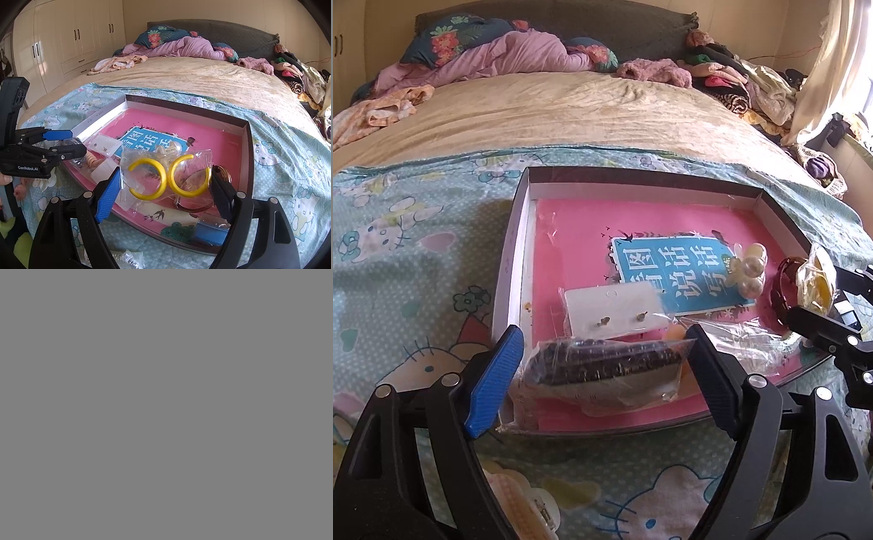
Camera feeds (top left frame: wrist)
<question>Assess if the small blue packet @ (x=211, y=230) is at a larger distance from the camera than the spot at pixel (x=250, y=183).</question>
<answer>no</answer>
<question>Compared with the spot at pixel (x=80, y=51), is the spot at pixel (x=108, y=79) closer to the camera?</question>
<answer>yes</answer>
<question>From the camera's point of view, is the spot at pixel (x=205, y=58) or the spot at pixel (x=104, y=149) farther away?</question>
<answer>It would be the spot at pixel (x=205, y=58).</answer>
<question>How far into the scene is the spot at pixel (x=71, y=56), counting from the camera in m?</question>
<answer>Its depth is about 1.371 m.</answer>
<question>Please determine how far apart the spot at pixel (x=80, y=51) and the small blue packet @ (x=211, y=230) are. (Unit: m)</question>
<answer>2.554 m</answer>
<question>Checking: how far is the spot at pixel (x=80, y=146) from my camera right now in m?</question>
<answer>Its depth is about 0.139 m.</answer>
